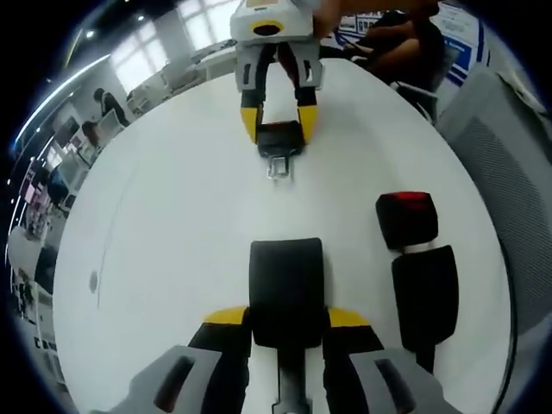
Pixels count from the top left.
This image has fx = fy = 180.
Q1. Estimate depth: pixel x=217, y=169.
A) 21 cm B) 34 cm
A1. A

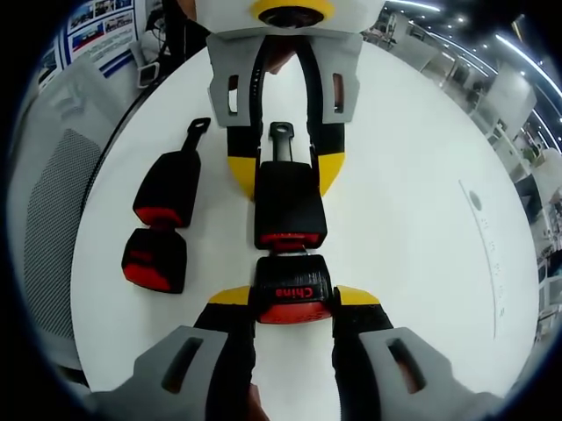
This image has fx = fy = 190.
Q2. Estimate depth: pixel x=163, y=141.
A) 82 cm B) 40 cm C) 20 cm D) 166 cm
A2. C

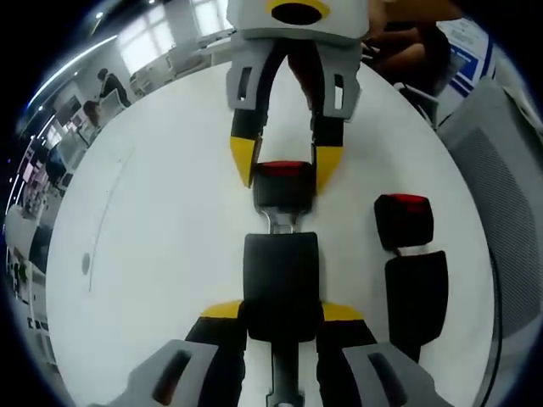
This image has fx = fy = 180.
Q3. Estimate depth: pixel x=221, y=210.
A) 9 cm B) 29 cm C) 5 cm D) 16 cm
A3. D

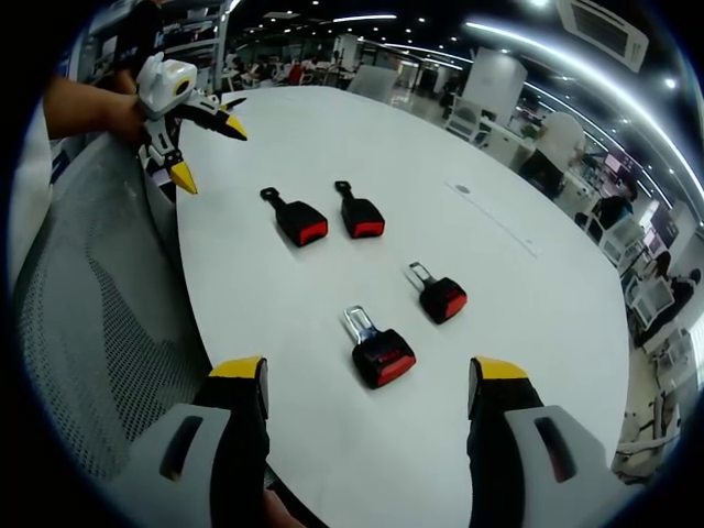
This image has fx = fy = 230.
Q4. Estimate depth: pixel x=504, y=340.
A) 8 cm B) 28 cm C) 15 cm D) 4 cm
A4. B

